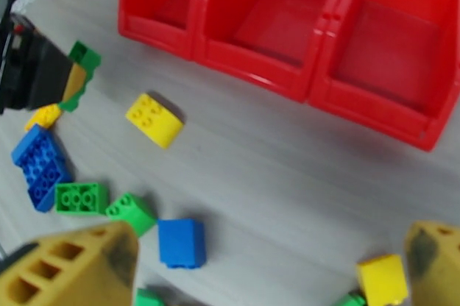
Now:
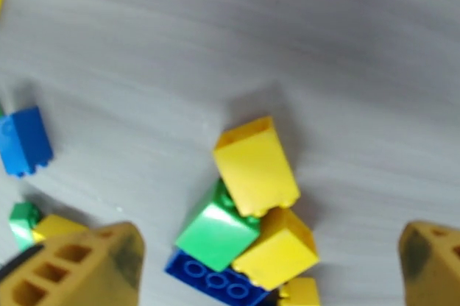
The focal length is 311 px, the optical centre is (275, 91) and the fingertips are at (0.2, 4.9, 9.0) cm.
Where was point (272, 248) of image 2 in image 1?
out of view
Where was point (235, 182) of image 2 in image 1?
[370, 287]
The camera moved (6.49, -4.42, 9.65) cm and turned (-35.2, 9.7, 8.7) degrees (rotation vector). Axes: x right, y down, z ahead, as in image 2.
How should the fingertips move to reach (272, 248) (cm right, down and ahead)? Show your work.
Match in image 1: out of view, so can't triangulate
Depth ≈ 15.0 cm
Right of the camera ≈ -0.1 cm
Down from the camera ≈ 8.4 cm
From the fingertips = (right, down, depth) − fingertips = (-0.1, 8.4, 15.0) − (0.2, 4.9, 9.0) = (-0.3, 3.5, 6.0) cm
Would the fingertips close on that exact spot? no
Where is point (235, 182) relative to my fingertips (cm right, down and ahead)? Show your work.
Match in image 1: (370, 287)
Lens distortion: too large to triangulate
Depth ≈ 14.6 cm
Right of the camera ≈ -1.9 cm
Down from the camera ≈ 4.5 cm
From the fingertips = (right, down, depth) − fingertips = (-1.9, 4.5, 14.6) − (0.2, 4.9, 9.0) = (-2.1, -0.4, 5.6) cm
Would the fingertips close on that exact spot? no
